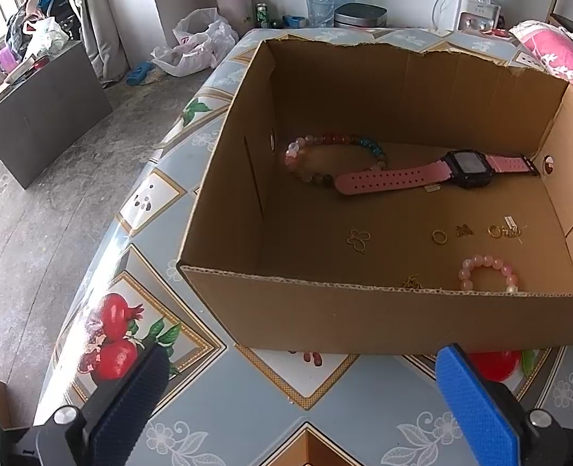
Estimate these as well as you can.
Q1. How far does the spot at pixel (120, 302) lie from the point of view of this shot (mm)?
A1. It's about 235 mm away.

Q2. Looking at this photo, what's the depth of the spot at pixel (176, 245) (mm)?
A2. It's roughly 261 mm from the lens.

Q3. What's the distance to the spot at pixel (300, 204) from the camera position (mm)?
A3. Looks like 270 mm.

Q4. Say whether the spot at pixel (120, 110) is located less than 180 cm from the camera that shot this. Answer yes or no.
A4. yes

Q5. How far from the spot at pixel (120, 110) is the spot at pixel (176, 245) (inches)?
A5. Somewhere around 52.8 in.

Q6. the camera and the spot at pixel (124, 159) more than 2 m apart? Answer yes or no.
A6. no

